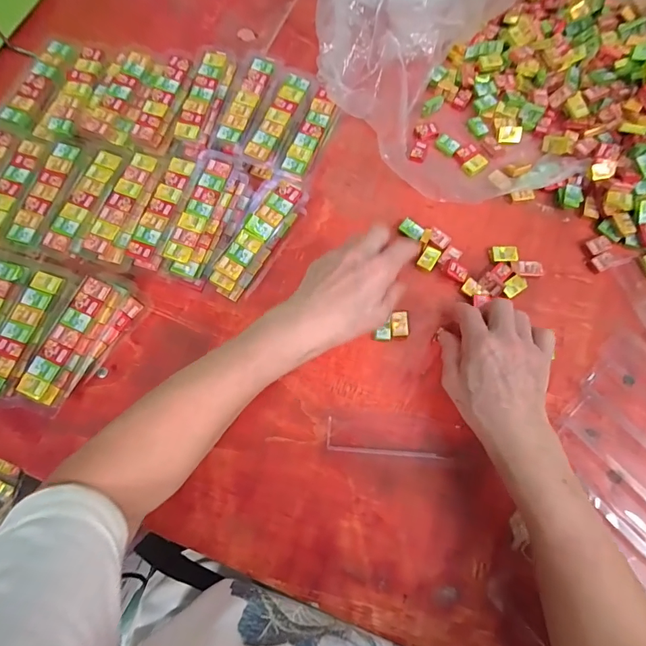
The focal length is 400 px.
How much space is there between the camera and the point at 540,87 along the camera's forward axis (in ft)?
1.590

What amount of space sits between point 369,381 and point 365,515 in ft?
0.400

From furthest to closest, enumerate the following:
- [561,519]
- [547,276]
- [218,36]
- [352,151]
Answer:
[218,36] > [352,151] > [547,276] > [561,519]

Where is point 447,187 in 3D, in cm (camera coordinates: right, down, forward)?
(14.3, -15.5, 46.0)

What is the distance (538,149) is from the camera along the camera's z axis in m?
0.475

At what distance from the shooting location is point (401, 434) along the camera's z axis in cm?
38.5

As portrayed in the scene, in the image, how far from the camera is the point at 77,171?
0.427 metres

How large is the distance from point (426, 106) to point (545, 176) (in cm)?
16.1

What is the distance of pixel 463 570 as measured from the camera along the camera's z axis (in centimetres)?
35.0

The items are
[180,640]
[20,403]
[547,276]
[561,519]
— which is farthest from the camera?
[547,276]

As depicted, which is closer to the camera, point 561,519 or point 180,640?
point 180,640

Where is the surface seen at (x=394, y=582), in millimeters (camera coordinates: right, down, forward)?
(62, 225, 348)

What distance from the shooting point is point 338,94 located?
1.490 feet

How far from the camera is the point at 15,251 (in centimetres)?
42.1

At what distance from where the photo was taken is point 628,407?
39.1cm

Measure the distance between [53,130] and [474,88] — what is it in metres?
0.488

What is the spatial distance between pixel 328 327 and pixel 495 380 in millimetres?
140

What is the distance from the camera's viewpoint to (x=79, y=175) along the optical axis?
1.397 ft

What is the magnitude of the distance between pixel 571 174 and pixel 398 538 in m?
0.430

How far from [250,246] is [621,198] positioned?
39.8cm

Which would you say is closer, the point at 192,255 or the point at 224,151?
the point at 192,255

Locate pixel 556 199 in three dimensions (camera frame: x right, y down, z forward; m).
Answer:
(0.264, -0.139, 0.454)
